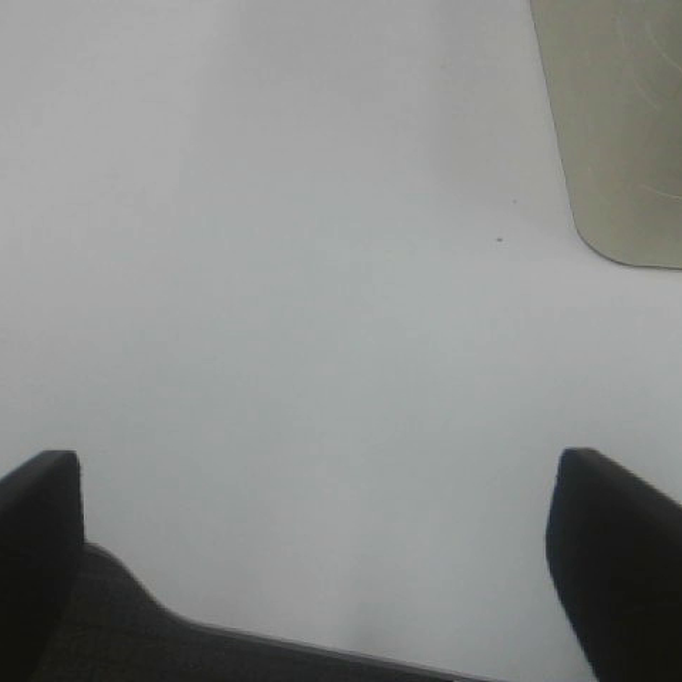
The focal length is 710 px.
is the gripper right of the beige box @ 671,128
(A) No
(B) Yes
(A)
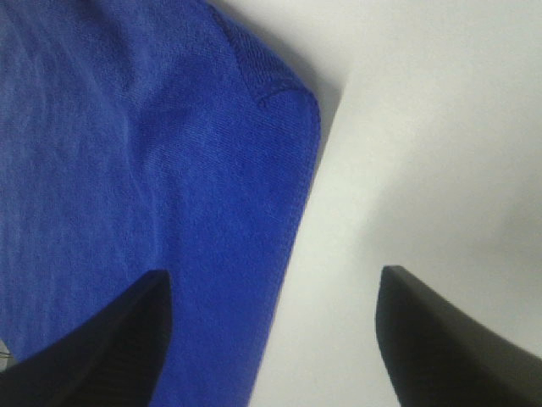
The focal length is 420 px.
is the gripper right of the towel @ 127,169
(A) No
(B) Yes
(B)
